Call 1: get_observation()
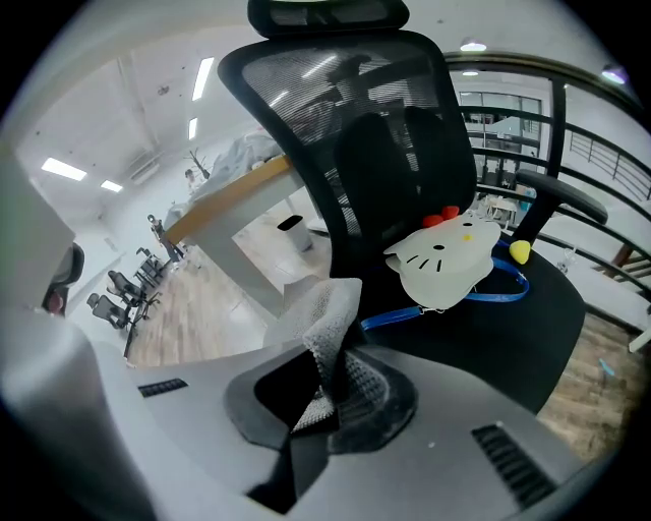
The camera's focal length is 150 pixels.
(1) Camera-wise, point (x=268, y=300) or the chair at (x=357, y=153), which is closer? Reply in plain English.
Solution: Measured from the camera, the closer of point (x=268, y=300) and the chair at (x=357, y=153) is the chair at (x=357, y=153).
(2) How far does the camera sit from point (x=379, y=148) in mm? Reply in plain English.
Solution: Point (x=379, y=148) is at a depth of 235 millimeters.
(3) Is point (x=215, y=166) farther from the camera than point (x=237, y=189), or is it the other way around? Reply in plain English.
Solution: Depth comparison of point (x=215, y=166) and point (x=237, y=189): the farther is point (x=215, y=166).
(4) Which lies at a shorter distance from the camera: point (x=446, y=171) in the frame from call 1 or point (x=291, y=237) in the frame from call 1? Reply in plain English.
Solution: In the comparison between point (x=446, y=171) in the frame from call 1 and point (x=291, y=237) in the frame from call 1, the closer to the camera is point (x=446, y=171) in the frame from call 1.
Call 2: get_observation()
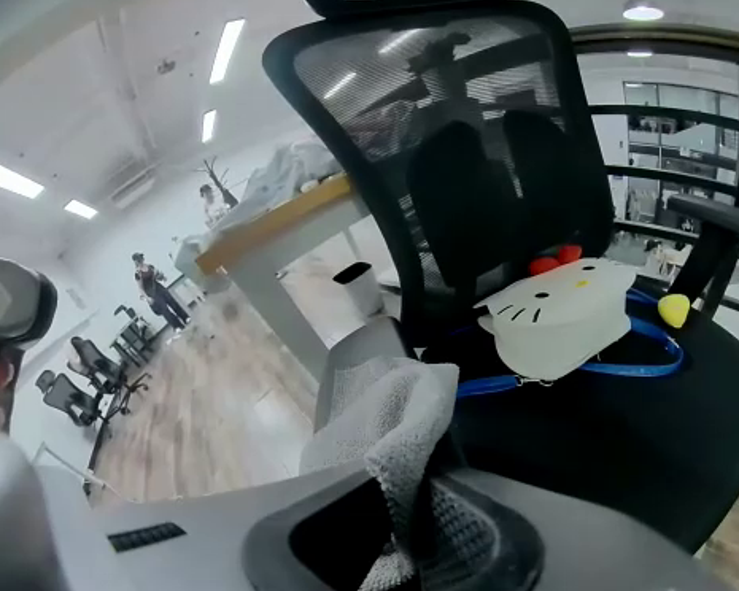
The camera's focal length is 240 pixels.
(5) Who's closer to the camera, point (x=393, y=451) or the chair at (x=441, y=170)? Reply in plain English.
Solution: Of the two, point (x=393, y=451) and the chair at (x=441, y=170), the one nearest the camera is point (x=393, y=451).
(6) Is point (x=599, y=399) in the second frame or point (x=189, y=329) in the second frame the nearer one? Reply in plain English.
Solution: Out of point (x=599, y=399) in the second frame and point (x=189, y=329) in the second frame, closest to the camera is point (x=599, y=399) in the second frame.
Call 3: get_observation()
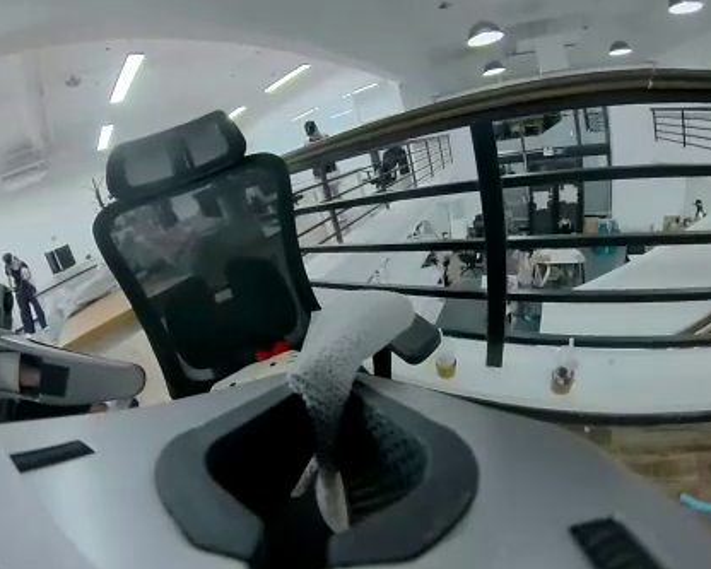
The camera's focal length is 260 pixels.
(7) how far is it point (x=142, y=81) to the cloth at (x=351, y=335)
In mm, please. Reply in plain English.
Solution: In the real scene, point (x=142, y=81) and the cloth at (x=351, y=335) are separated by 4486 millimeters, point to point.
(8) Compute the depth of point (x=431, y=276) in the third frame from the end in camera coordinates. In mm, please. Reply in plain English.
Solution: Seen from the camera, point (x=431, y=276) in the third frame from the end lies at a depth of 213 millimeters.
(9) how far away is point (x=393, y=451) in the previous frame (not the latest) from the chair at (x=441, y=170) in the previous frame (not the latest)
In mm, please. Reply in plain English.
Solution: The direct distance between the chair at (x=441, y=170) in the previous frame (not the latest) and point (x=393, y=451) in the previous frame (not the latest) works out to 349 millimeters.
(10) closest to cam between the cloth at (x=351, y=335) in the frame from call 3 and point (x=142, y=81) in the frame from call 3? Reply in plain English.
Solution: The cloth at (x=351, y=335) in the frame from call 3 and point (x=142, y=81) in the frame from call 3 differ in depth, and the closer of them is the cloth at (x=351, y=335) in the frame from call 3.
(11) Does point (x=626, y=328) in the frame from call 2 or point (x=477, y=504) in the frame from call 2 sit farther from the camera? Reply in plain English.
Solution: Given point (x=626, y=328) in the frame from call 2 and point (x=477, y=504) in the frame from call 2, the farther one from the lens is point (x=626, y=328) in the frame from call 2.
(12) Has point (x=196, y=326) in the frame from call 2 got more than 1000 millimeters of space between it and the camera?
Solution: Yes.
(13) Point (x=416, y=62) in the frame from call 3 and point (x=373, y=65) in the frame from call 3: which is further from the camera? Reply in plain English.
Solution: Of point (x=416, y=62) in the frame from call 3 and point (x=373, y=65) in the frame from call 3, the more distant from the viewpoint is point (x=416, y=62) in the frame from call 3.
